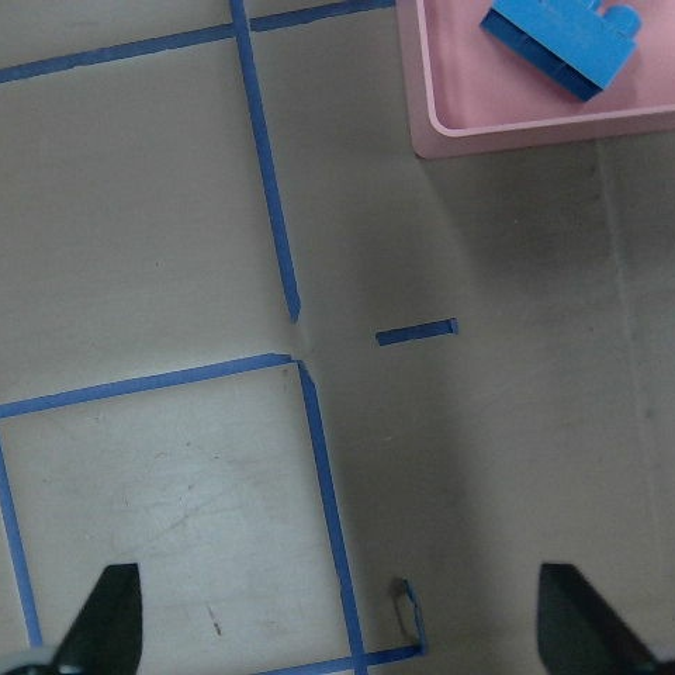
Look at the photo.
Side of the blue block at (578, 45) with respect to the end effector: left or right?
right
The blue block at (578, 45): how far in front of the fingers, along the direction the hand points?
0.301 m
